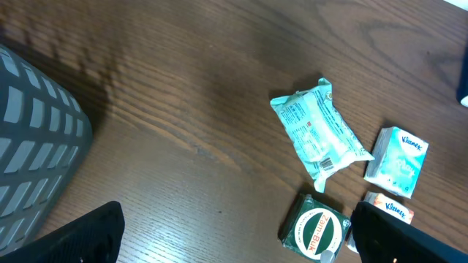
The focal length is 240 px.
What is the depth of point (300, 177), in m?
0.300
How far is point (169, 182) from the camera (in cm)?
28.4
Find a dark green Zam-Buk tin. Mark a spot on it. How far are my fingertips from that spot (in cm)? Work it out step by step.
Where the fingertips would meet: pixel (233, 216), depth ≈ 9.5 cm
Dark green Zam-Buk tin: pixel (312, 234), depth ≈ 26.7 cm
Forward = object depth - fingertip depth = 26.7 - 9.5 = 17.2 cm
Right of the fingertips ≈ 8.7 cm
Down from the fingertips ≈ 8.3 cm
Distance = √(forward² + right² + down²) = √(17.2² + 8.7² + 8.3²) = 21.0 cm
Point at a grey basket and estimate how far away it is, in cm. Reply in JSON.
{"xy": [46, 134], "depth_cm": 17.9}
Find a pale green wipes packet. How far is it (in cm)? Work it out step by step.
Position in the image: (329, 148)
Edge pixels: (301, 91), (341, 168)
Apparent size = √((341 - 301)² + (168 - 91)²) = 87 px
True size ≈ 10.0 cm
Depth = focal length × true size / apparent size = 240 × 10.0 / 87 = 27.6 cm
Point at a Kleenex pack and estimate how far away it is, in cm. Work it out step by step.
Position in the image: (400, 149)
Edge pixels: (386, 189), (407, 131)
Apparent size = √((407 - 386)² + (189 - 131)²) = 62 px
True size ≈ 7.6 cm
Depth = focal length × true size / apparent size = 240 × 7.6 / 62 = 29.4 cm
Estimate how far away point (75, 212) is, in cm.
26.9
